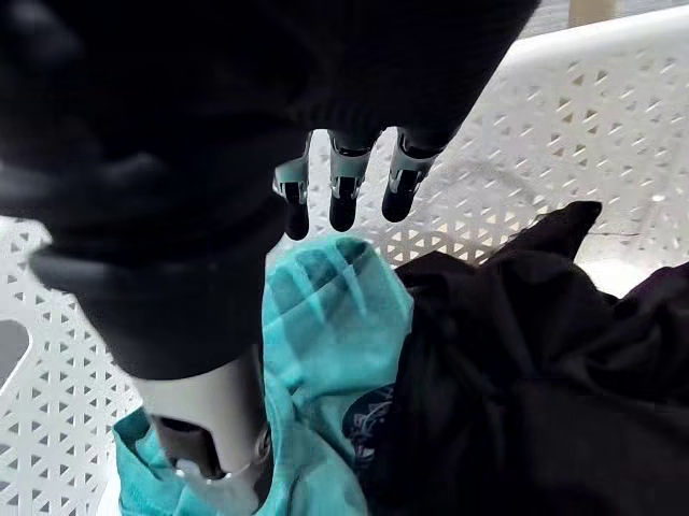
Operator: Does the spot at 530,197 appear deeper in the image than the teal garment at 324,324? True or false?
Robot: true
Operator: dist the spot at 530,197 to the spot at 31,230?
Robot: roughly 12 inches
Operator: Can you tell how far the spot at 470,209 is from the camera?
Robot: About 8 inches from the camera.
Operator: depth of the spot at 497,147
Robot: Depth: 7 inches.
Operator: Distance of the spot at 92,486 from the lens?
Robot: 7 inches or so.
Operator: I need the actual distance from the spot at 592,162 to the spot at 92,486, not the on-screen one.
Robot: Roughly 13 inches.
